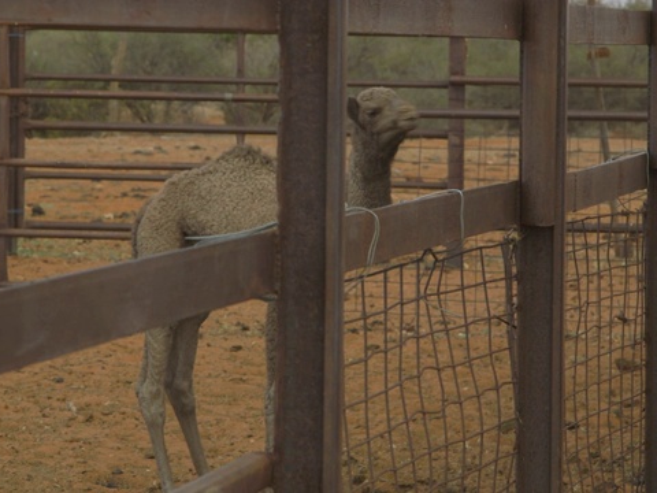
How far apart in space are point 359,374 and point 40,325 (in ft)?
40.6

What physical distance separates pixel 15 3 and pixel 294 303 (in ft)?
3.46

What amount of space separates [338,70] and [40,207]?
26517mm

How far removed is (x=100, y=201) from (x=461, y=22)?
90.4 feet

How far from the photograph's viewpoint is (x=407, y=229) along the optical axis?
6.44 m

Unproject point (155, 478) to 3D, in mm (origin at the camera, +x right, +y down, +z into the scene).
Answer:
(-757, 1014, 11984)

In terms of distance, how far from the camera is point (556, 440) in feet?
25.1

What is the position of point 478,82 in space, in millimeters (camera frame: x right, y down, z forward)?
(1197, -1307, 21906)

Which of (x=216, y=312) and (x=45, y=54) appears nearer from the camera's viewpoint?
(x=216, y=312)

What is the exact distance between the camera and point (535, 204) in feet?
24.9

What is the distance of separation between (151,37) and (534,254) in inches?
1965

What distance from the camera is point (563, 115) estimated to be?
7.64 m

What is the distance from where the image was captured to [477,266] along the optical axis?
2325cm

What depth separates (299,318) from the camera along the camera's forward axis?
5125mm

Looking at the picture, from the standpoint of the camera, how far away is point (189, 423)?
38.5ft

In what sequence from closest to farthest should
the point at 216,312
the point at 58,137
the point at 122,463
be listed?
the point at 122,463
the point at 216,312
the point at 58,137

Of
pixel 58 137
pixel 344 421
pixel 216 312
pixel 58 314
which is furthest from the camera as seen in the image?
pixel 58 137

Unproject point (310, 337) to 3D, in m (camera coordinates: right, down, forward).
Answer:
(-0.03, 0.17, 5.12)

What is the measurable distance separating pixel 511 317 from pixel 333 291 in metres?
3.13

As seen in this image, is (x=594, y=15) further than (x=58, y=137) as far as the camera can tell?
No

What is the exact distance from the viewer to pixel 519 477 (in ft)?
25.5

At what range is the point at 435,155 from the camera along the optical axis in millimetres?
45187
